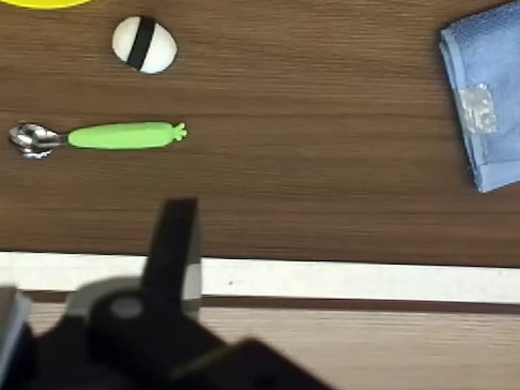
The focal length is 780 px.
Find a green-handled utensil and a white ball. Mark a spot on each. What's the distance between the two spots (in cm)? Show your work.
Green-handled utensil: pixel (144, 135), depth ≈ 66.0 cm
White ball: pixel (144, 44), depth ≈ 58.6 cm
Gap across the image ≈ 6.9 cm
Depth gap = 66.0 - 58.6 = 7.4 cm
Straight-line distance = √(gap across the image² + depth gap²) = √(6.9² + 7.4²) = 10.1 cm
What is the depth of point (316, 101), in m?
0.667
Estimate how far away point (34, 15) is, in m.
0.607
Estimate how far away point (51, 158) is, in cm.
67.1
